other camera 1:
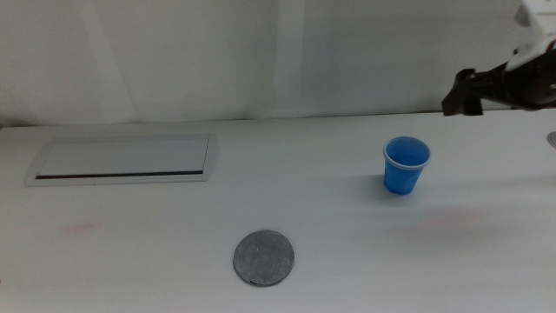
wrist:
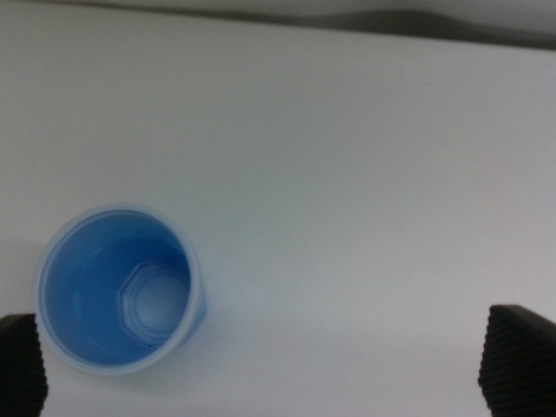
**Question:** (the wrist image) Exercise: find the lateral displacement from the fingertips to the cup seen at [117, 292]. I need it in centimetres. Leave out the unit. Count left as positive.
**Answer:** +7.9

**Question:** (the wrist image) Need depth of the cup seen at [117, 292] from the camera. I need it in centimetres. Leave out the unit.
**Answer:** 30.0

